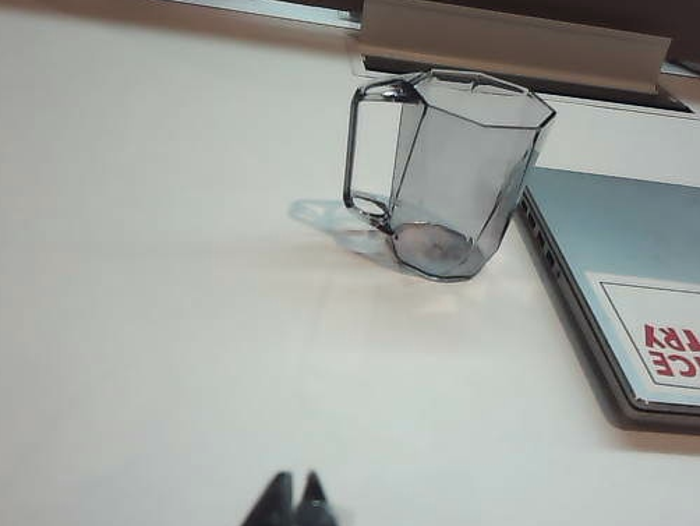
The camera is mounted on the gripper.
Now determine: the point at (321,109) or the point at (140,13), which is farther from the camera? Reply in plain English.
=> Farther: the point at (140,13)
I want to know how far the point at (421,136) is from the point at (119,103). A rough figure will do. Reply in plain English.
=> The distance is about 28 cm.
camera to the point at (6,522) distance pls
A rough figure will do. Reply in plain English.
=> Somewhere near 22 cm.
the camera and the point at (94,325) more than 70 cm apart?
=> no
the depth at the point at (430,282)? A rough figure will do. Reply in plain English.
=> Its depth is about 37 cm.
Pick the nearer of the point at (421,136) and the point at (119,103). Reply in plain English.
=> Going with the point at (421,136).
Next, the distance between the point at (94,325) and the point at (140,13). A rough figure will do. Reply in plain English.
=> Estimated: 49 cm.
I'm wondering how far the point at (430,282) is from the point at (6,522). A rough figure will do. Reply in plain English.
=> They're about 23 cm apart.
